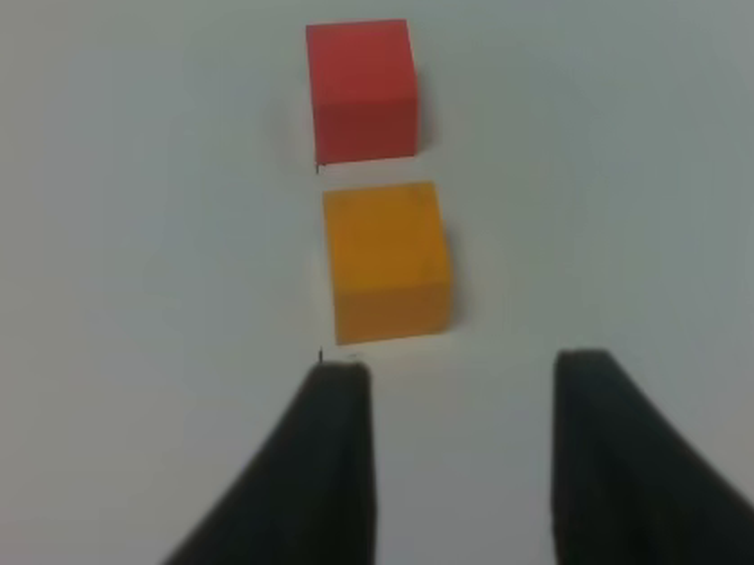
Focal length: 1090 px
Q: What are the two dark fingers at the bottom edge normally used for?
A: Gripping and picking things up
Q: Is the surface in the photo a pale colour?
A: Yes, the surface is a pale grey or white.
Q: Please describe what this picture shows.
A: A red cube and an orange cube sit on a pale surface, with two blurry dark gripper fingers at the bottom of the view.
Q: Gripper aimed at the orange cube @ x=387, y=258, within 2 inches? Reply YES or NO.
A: NO
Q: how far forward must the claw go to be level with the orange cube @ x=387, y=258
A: Something like 8.6 inches.
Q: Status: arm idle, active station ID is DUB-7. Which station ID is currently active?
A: The active station ID is DUB-7.
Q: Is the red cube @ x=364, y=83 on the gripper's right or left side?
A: My answer: left.
